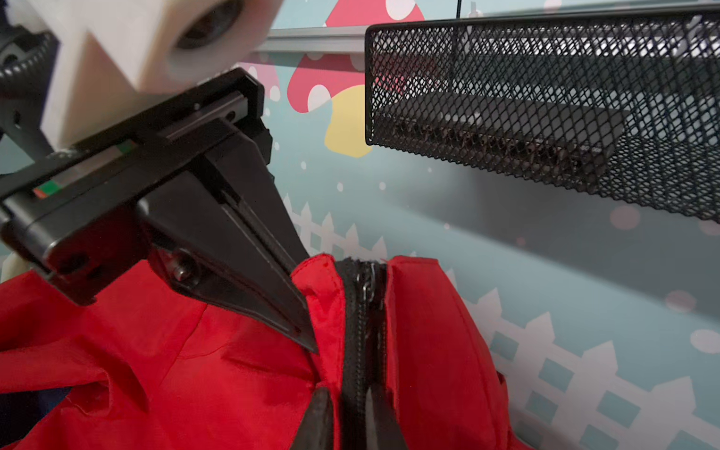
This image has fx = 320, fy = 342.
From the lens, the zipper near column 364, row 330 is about 0.097 metres away.
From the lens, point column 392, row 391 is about 0.091 metres away.
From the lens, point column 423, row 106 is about 0.233 metres away.
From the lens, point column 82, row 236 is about 0.089 metres away.
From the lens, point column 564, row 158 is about 0.187 metres away.
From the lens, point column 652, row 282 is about 0.310 metres away.
